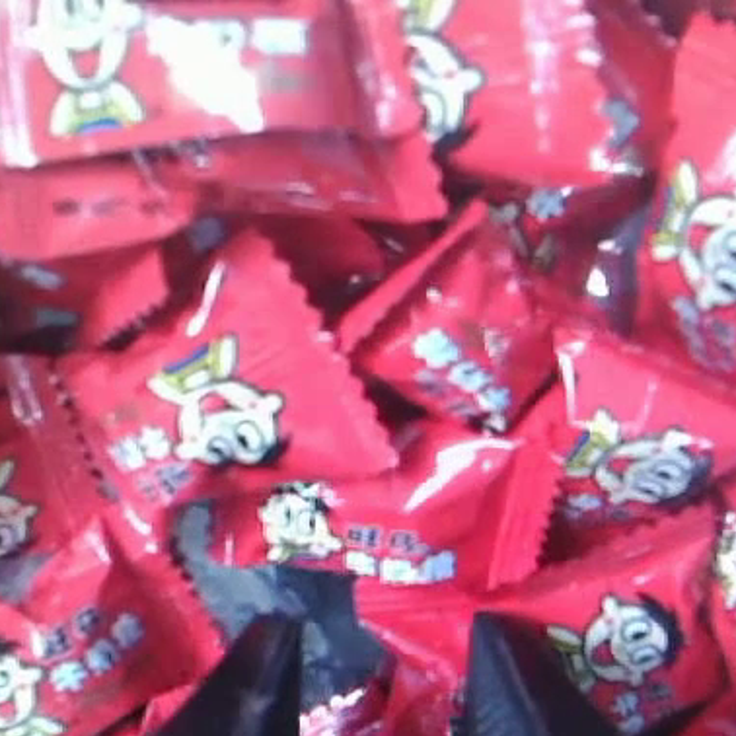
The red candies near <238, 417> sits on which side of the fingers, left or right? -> Left.
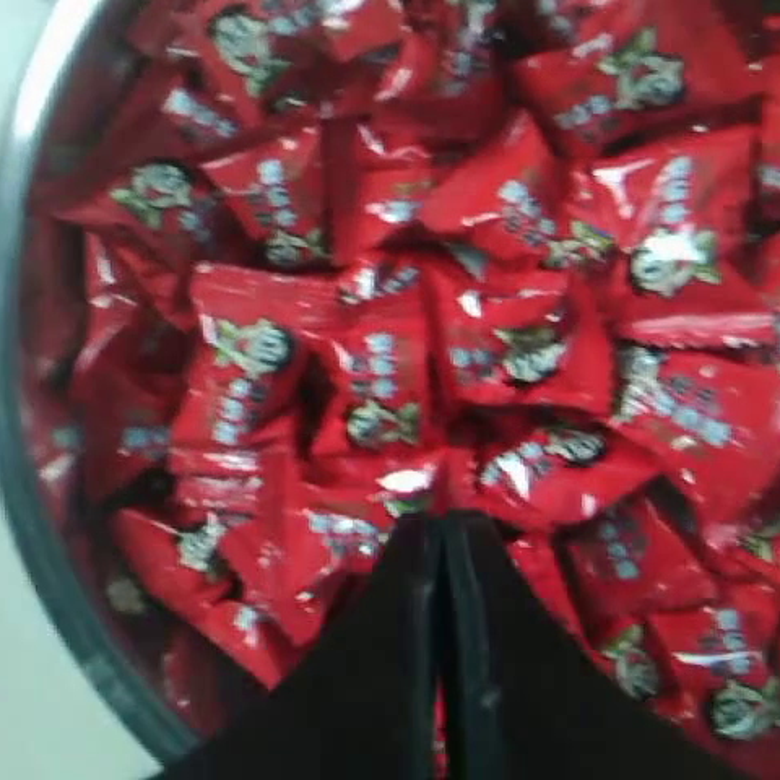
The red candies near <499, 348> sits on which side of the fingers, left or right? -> Right.
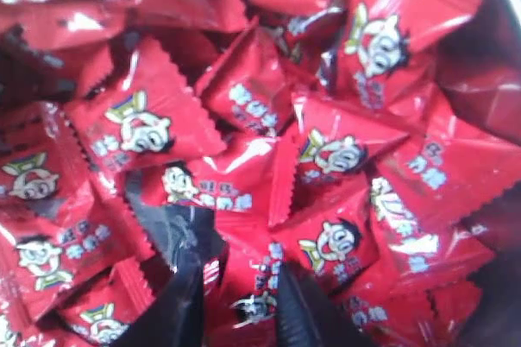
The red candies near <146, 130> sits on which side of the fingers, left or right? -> Left.
